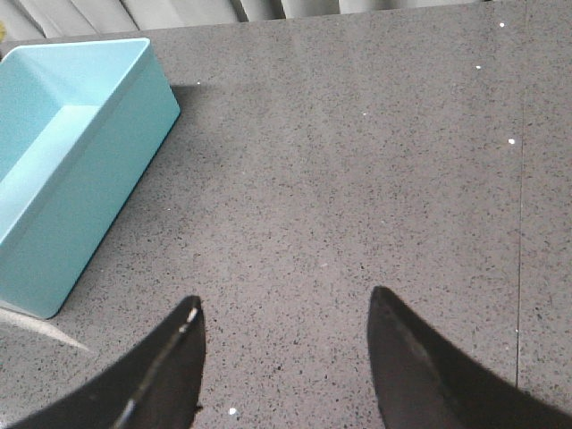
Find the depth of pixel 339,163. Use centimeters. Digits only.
45.8
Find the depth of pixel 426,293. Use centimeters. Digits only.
35.0
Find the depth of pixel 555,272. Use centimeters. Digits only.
33.3
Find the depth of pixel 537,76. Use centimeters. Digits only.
45.4
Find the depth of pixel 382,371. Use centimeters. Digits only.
10.2
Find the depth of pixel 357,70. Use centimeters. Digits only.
53.9
